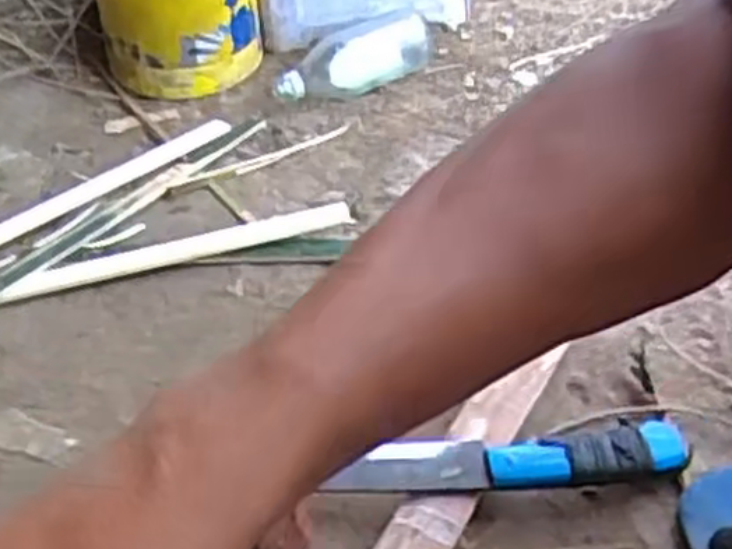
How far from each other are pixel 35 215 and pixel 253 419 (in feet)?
2.268

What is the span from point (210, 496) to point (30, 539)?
50mm

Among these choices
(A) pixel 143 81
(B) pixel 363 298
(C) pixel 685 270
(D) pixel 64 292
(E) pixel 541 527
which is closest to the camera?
(B) pixel 363 298

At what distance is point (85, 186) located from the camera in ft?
3.085

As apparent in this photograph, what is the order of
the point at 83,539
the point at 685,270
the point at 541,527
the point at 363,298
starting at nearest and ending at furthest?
the point at 83,539, the point at 363,298, the point at 685,270, the point at 541,527

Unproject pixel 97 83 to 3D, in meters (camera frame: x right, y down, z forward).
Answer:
(-0.286, -0.204, 1.082)

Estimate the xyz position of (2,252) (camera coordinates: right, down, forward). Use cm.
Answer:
(-30.8, -2.0, 86.9)

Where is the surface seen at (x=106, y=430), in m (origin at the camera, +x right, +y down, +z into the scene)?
(-0.183, 0.109, 0.737)

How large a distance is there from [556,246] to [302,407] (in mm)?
86

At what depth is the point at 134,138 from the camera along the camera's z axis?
1.018 metres

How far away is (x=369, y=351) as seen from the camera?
0.280 m

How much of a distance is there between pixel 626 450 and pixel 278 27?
0.633 m

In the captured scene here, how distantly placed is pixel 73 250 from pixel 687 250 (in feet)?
2.121

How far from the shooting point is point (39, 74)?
108.8 centimetres

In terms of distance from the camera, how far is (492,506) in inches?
27.16

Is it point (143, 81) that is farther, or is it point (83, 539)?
point (143, 81)

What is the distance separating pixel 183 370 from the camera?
0.791 metres

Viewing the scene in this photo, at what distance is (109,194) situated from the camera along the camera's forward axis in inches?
36.38

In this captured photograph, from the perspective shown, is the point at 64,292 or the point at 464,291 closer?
the point at 464,291

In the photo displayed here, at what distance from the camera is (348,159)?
982 millimetres

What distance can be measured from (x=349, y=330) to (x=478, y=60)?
87.7 centimetres

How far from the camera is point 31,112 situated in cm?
106.0

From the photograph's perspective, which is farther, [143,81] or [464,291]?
[143,81]
